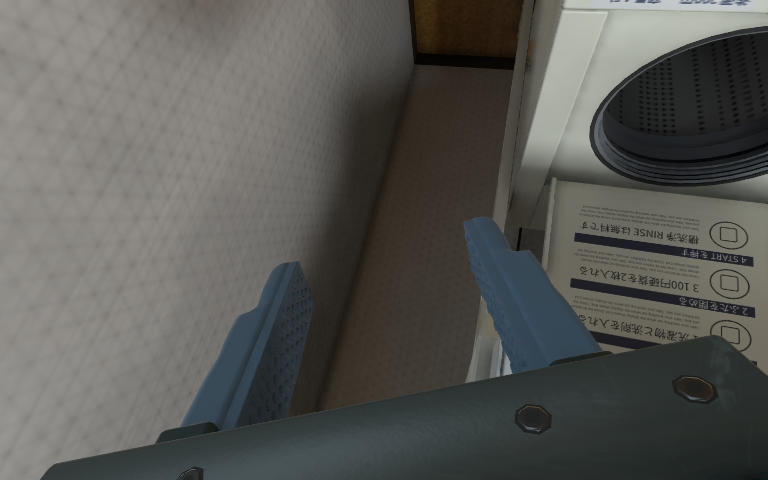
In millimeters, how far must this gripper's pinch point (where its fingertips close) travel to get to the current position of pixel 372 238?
1127

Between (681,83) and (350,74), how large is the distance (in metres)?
0.705

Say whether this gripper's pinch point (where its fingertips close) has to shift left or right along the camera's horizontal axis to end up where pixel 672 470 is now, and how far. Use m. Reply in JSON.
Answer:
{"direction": "right", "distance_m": 0.031}

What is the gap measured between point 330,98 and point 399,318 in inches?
24.30

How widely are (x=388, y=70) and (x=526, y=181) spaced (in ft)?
2.112

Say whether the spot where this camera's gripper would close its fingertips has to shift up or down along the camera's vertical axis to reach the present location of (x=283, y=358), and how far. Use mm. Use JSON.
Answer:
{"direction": "down", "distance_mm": 25}

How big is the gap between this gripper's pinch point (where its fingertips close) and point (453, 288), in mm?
1047

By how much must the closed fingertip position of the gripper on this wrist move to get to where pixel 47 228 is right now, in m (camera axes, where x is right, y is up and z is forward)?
(-0.278, 0.018, 0.185)

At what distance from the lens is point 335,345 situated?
45.18 inches

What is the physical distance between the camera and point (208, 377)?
0.102 meters

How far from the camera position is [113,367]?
424 mm

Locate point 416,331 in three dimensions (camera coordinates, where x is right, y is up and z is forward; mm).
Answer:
(90, -253, 1133)

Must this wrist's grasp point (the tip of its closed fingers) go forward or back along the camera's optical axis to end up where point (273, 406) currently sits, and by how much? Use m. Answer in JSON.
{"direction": "back", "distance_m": 0.048}

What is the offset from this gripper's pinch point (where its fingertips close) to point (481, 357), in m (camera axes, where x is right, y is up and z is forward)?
(0.090, -0.100, 0.227)

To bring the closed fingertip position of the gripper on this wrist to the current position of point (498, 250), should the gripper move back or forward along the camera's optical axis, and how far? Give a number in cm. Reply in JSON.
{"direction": "back", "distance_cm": 3.2}

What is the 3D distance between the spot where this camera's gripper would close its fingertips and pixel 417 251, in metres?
1.091

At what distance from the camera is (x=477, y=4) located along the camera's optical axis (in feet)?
4.505

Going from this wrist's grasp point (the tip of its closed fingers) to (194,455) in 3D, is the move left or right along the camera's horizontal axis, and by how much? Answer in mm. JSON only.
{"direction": "left", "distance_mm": 30}

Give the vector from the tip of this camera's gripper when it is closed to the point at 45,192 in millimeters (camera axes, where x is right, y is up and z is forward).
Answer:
(-275, 47, 180)

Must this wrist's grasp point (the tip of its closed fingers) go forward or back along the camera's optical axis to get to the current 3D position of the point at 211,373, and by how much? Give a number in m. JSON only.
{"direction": "back", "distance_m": 0.050}
